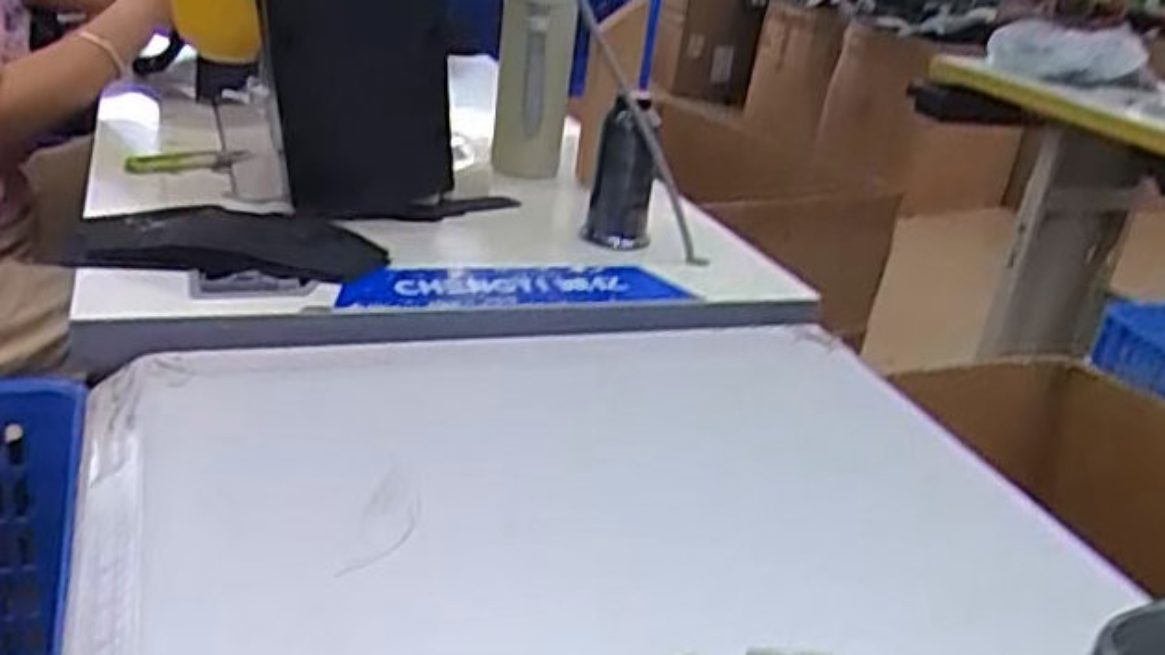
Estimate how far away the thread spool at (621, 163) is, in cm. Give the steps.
Endpoints: (639, 96), (619, 250)
Actual span ~ 13.2 cm
Span in the image = sqrt((639 - 619)**2 + (250 - 96)**2) = 155 px
Focal length ~ 1060 px
Distance = focal length * actual span / span in the image = 1060 * 13.2 / 155 = 90.3 cm
